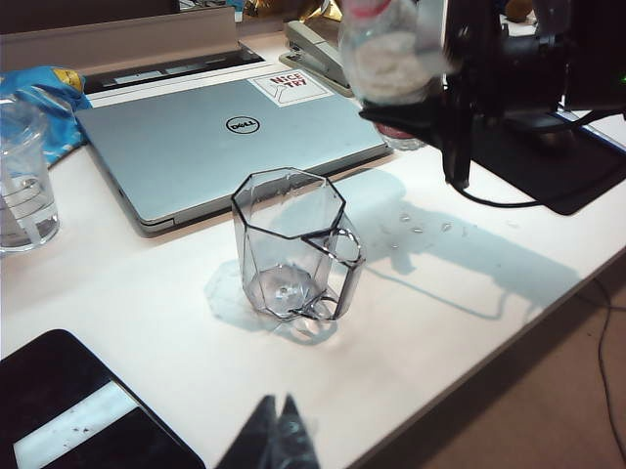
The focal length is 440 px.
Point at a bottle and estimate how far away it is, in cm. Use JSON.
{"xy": [387, 53], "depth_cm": 31.1}
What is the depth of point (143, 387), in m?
0.31
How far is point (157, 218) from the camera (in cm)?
40.8
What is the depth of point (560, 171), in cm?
56.7
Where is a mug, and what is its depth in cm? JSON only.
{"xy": [292, 243], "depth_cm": 29.3}
